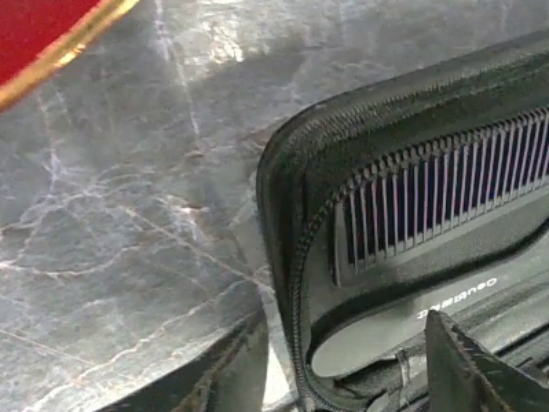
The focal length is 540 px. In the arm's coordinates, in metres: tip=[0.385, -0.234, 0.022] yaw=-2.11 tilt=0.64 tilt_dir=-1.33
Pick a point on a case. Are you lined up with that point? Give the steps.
Case: at (546, 188)
Spot straight below the gripper: (346, 326)
Gap right in the image ≈ 0.059 m
Gap up in the image ≈ 0.033 m
Image right, in the arm's axes = (cos(yaw), sin(yaw)) = (cos(-2.11), sin(-2.11)) = (-0.513, -0.858)
Image up, in the arm's axes = (-sin(yaw), cos(yaw)) = (0.858, -0.513)
Move = gap right · image right + gap up · image up = 0.059 · (-0.513, -0.858) + 0.033 · (0.858, -0.513) = (-0.002, -0.068) m
Goal = tip + move = (0.385, -0.234) + (-0.002, -0.068) = (0.383, -0.302) m
Length of the move = √((-0.002)² + (-0.068)²) = 0.068 m
Lined up (within 0.02 m)? 0.068 ≥ 0.02, so no
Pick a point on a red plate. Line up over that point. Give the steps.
Red plate: at (3, 0)
Spot straight below the gripper: (346, 326)
Gap right in the image ≈ -0.062 m
Gap up in the image ≈ 0.082 m
Image right, in the arm's axes = (cos(yaw), sin(yaw)) = (cos(-2.11), sin(-2.11)) = (-0.513, -0.858)
Image up, in the arm's axes = (-sin(yaw), cos(yaw)) = (0.858, -0.513)
Move = gap right · image right + gap up · image up = -0.062 · (-0.513, -0.858) + 0.082 · (0.858, -0.513) = (0.102, 0.011) m
Goal = tip + move = (0.385, -0.234) + (0.102, 0.011) = (0.487, -0.223) m
Length of the move = √(0.102² + 0.011²) = 0.103 m
Already lined up (within 0.02 m)? 0.103 ≥ 0.02, so no
